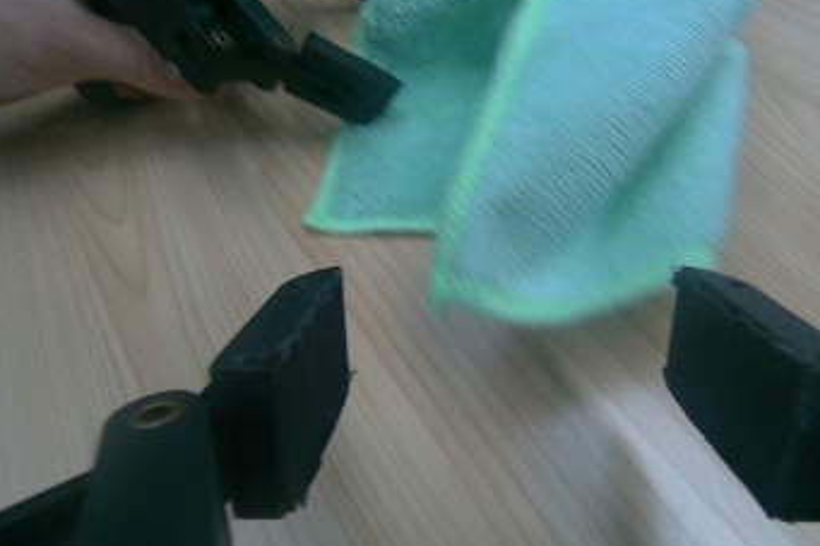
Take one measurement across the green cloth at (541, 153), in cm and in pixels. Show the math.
Physical span ≈ 14.3 cm
Opposite edges: (333, 153), (734, 153)
Span in pixels = 734 − 333 = 401 px
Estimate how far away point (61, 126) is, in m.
0.24
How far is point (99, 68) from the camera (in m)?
0.20
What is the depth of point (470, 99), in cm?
20.6
